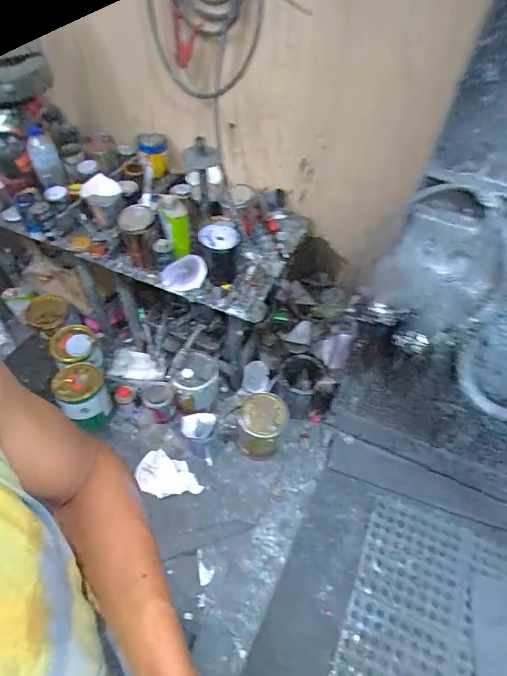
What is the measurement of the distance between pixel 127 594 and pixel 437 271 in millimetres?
742

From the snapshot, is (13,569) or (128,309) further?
(128,309)

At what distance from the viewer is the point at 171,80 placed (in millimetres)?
1050

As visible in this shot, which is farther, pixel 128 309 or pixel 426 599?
pixel 128 309

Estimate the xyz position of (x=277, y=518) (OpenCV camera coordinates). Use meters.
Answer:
(0.079, 0.587, 1.356)

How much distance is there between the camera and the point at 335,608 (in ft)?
3.930

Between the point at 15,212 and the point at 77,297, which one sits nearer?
the point at 15,212

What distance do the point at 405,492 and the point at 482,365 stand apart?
67.1 centimetres

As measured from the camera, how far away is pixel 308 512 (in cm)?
137.7

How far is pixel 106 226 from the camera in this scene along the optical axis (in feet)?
3.969

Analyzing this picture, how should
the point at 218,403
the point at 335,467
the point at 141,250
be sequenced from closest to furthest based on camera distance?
the point at 141,250 → the point at 335,467 → the point at 218,403

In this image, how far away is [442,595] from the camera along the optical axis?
122.5cm

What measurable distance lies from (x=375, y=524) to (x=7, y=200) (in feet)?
5.017

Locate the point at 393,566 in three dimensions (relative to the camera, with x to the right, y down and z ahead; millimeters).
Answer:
(423, 693, 1263)

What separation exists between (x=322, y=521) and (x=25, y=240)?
4.756 ft

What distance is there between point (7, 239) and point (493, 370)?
65.84 inches

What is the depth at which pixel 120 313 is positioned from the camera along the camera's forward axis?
156.6 centimetres

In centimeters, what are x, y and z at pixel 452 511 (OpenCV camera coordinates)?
(65.5, 57.0, 137.0)

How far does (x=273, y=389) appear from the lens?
148.9 cm

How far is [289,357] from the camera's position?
1497 millimetres

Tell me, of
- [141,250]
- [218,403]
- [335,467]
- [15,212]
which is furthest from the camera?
[218,403]

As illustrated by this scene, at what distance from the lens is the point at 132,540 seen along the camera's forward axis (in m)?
0.373

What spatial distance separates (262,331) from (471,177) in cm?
87.9
